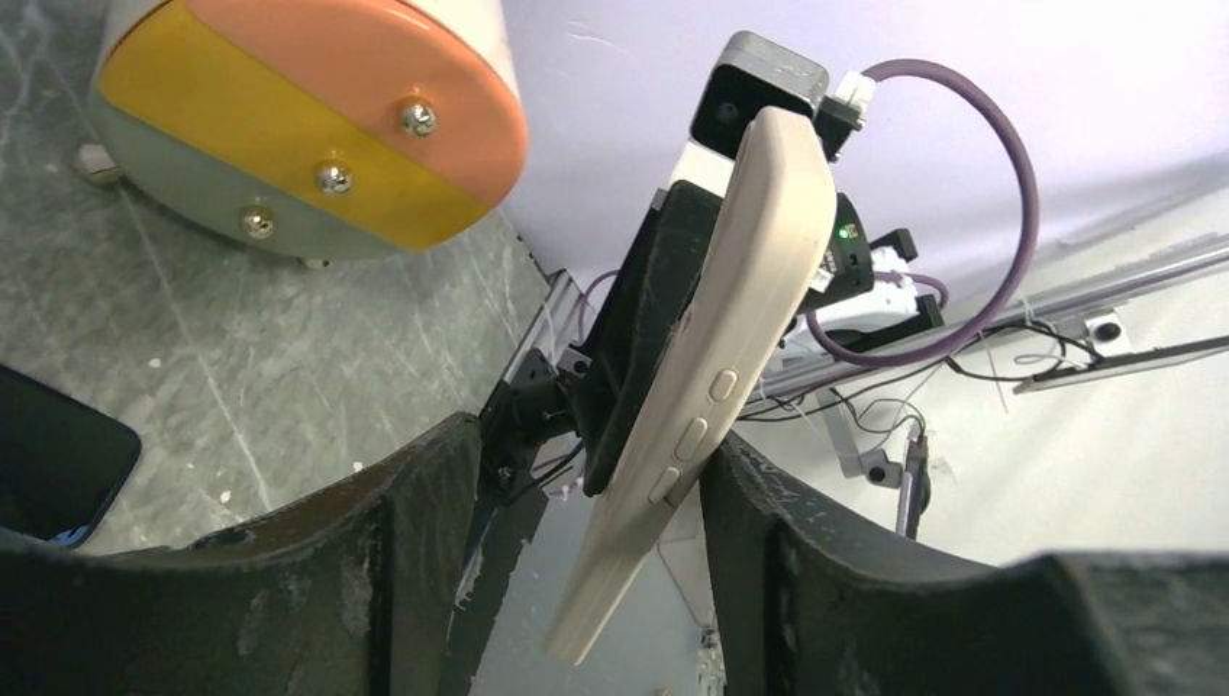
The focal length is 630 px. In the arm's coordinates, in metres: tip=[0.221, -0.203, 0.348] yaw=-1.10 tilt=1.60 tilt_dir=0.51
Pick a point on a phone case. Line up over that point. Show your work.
Phone case: at (739, 289)
Spot straight below the gripper: (7, 654)
Gap right in the picture ~ -0.030 m, after correcting for the viewing angle (in raw pixels, the point is right of the landing spot)
Gap up in the picture ~ -0.012 m, after correcting for the viewing angle (in raw pixels, the point is above the landing spot)
Picture right, in the arm's axes = (cos(yaw), sin(yaw)) = (cos(-1.10), sin(-1.10)) = (0.454, -0.891)
Picture up, in the arm's axes = (-sin(yaw), cos(yaw)) = (0.891, 0.454)
Move = gap right * picture right + gap up * picture up = -0.030 * (0.454, -0.891) + (-0.012) * (0.891, 0.454) = (-0.024, 0.021) m
Goal = tip + move = (0.221, -0.203) + (-0.024, 0.021) = (0.197, -0.182) m
Length of the move = sqrt((-0.024)**2 + 0.021**2) = 0.032 m
Already lined up (within 0.02 m)? 0.032 >= 0.02, so no
